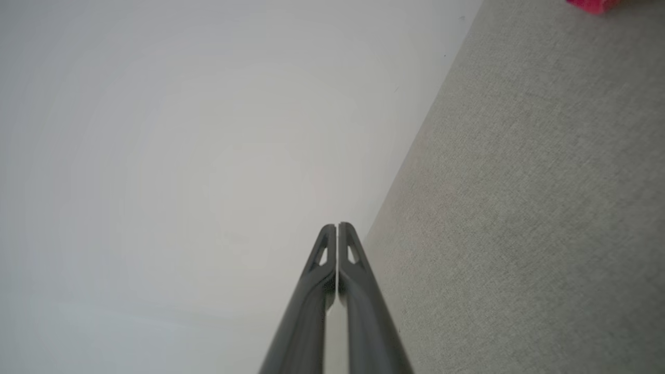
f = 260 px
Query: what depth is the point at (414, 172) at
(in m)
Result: about 0.362 m
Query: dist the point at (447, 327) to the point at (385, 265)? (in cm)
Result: about 15.6 cm
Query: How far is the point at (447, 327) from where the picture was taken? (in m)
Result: about 0.219 m
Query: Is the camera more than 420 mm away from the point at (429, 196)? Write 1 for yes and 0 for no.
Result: 0
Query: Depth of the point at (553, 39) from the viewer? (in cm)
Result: about 18.1 cm
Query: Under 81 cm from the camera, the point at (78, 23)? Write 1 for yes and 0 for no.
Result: 1
